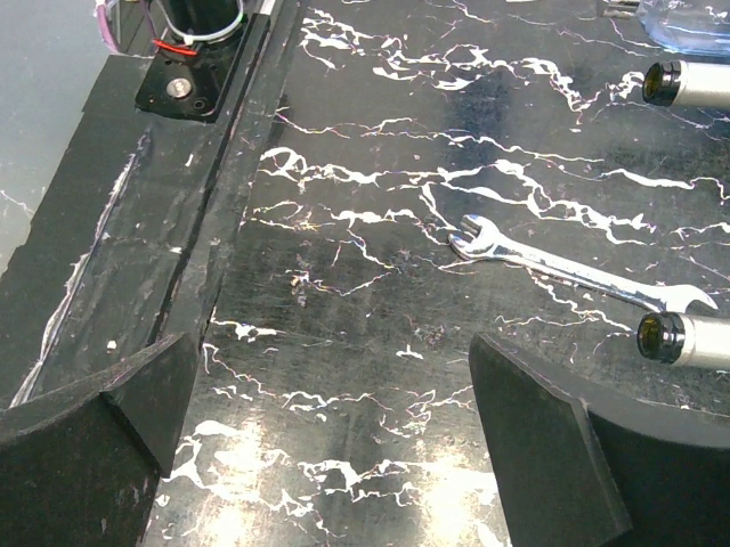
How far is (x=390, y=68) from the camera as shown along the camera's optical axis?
41.1cm

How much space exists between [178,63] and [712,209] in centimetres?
42.5

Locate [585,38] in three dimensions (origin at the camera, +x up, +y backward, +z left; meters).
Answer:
(0.198, -0.425, -0.185)

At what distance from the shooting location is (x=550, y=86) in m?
0.404

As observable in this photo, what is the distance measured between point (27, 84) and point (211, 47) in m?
0.160

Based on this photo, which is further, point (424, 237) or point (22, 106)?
point (22, 106)

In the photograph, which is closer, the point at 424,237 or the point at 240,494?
the point at 240,494

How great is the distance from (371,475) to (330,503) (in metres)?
0.028

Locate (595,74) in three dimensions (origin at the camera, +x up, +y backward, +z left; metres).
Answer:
(0.160, -0.408, -0.186)

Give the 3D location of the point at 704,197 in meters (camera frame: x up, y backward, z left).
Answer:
(0.054, -0.361, -0.240)

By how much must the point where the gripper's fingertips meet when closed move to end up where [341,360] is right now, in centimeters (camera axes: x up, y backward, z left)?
(-3.5, -16.4, 0.5)

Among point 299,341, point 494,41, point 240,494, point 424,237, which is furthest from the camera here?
point 494,41

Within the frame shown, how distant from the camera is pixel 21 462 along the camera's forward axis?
64mm

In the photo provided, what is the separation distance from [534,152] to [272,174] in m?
0.197

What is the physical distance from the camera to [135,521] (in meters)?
0.101

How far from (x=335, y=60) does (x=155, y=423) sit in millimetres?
371

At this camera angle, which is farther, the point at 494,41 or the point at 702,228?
the point at 494,41

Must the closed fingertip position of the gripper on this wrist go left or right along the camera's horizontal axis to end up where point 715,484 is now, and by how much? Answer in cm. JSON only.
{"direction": "right", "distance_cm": 4.9}

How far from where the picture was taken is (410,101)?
0.397 metres

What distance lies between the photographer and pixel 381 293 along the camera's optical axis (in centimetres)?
33.1

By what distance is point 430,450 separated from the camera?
0.955 feet

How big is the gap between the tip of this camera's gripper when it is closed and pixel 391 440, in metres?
0.166

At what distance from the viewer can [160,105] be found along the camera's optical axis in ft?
1.280

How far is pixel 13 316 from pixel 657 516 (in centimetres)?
37.6

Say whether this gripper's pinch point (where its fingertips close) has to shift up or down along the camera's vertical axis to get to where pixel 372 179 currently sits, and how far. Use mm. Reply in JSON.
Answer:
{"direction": "up", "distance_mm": 90}

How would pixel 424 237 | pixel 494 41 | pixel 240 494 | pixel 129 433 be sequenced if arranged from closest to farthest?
pixel 129 433, pixel 240 494, pixel 424 237, pixel 494 41

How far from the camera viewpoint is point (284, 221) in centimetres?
35.2
